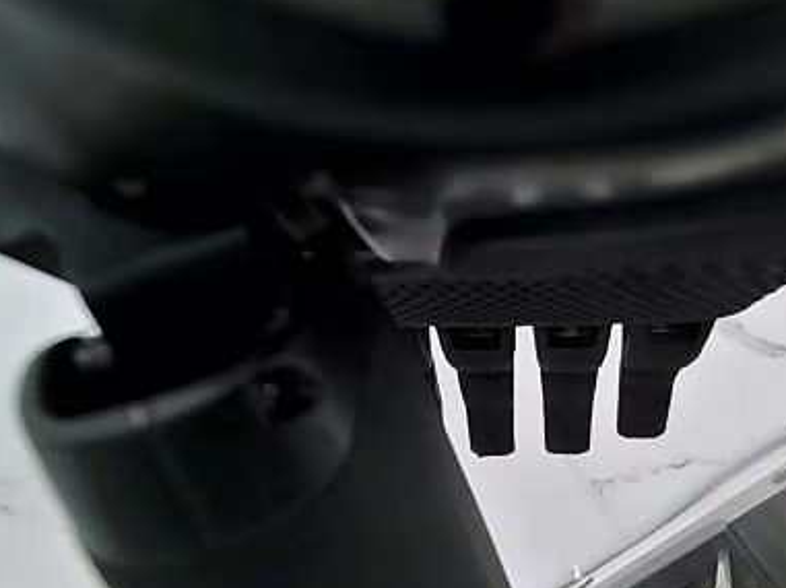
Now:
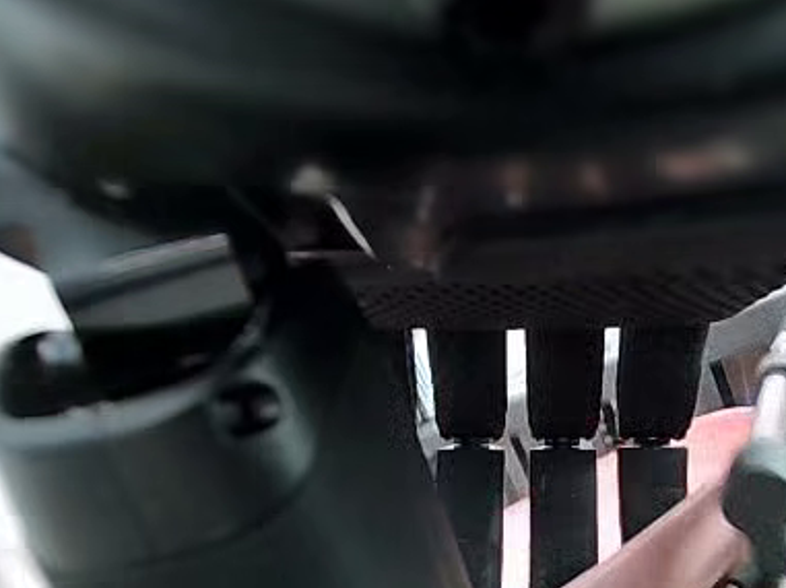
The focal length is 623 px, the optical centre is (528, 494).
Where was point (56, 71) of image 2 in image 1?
on the gripper
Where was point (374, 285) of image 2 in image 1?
on the gripper
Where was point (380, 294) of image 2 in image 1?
on the gripper
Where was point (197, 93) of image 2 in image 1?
on the gripper
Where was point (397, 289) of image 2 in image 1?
on the gripper
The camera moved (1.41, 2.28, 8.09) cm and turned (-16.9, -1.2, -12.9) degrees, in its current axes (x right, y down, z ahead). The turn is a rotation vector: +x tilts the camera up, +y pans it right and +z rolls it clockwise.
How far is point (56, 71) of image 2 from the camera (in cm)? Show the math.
Match in image 1: it moves with the camera, so can't triangulate
Depth ≈ 4.2 cm
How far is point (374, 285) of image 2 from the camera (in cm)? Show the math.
Match in image 1: it moves with the camera, so can't triangulate
Depth ≈ 7.8 cm
